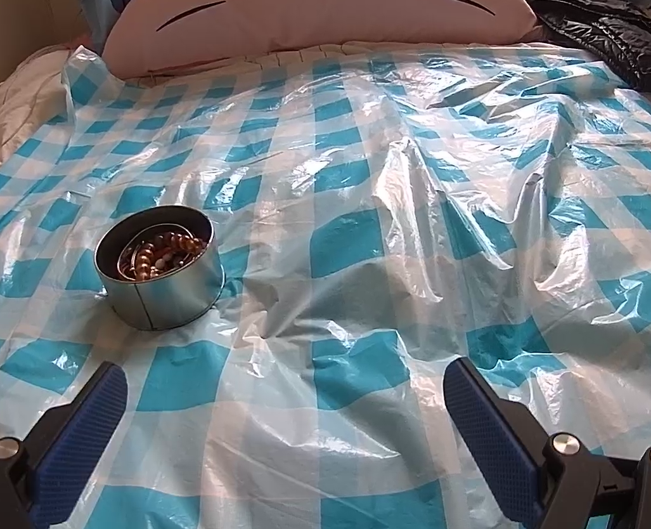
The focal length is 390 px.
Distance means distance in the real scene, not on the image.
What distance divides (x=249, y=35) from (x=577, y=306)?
0.882 metres

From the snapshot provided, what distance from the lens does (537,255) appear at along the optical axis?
0.262 meters

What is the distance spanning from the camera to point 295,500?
153 mm

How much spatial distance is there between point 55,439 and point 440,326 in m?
0.221

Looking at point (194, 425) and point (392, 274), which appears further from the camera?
point (392, 274)

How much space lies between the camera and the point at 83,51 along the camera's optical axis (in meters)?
0.628

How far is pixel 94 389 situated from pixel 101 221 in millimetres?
338

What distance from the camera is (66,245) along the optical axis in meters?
0.328

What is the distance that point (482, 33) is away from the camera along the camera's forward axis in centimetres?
73.9

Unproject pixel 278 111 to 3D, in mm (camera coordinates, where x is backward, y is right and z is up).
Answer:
(-587, -72, 244)

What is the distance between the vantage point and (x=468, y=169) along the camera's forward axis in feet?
1.212

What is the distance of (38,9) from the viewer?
80.7 centimetres

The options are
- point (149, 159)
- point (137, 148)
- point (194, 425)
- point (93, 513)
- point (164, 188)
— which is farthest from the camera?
point (137, 148)

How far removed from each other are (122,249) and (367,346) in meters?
0.213

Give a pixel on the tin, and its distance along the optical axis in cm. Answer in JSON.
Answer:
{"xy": [163, 295], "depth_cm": 25.4}

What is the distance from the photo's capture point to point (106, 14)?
0.737 meters

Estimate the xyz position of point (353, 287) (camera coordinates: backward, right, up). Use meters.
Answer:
(-0.269, 0.019, -0.015)

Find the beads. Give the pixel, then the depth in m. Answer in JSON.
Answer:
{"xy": [163, 254], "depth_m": 0.292}

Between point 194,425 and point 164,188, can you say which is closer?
point 194,425
